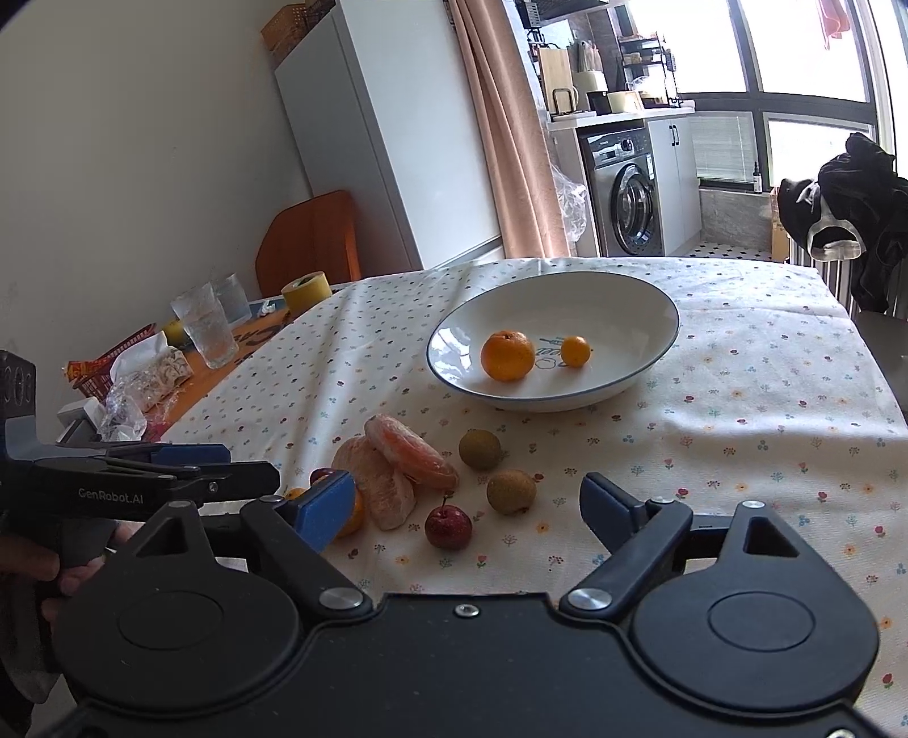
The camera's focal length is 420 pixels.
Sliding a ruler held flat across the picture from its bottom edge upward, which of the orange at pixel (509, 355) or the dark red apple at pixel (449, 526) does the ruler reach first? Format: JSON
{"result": "the dark red apple"}

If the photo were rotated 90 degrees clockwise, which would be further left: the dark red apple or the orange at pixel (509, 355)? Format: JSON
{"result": "the dark red apple"}

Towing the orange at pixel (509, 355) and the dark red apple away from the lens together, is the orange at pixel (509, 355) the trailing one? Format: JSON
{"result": "no"}

